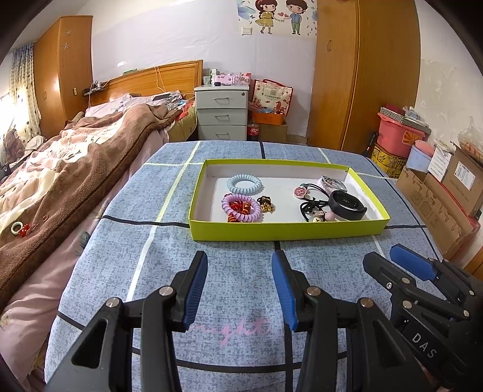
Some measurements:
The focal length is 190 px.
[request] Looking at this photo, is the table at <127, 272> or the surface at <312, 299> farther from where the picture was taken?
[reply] The table at <127, 272>.
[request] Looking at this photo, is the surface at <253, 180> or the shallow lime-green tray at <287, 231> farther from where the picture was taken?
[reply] The surface at <253, 180>.
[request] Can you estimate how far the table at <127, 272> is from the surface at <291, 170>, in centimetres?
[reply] About 29.6 cm.
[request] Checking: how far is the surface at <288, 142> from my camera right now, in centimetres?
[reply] About 175.5 cm.
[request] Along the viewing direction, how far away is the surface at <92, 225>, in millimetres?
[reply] About 385 mm.
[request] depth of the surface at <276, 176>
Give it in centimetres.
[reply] About 32.2 cm.
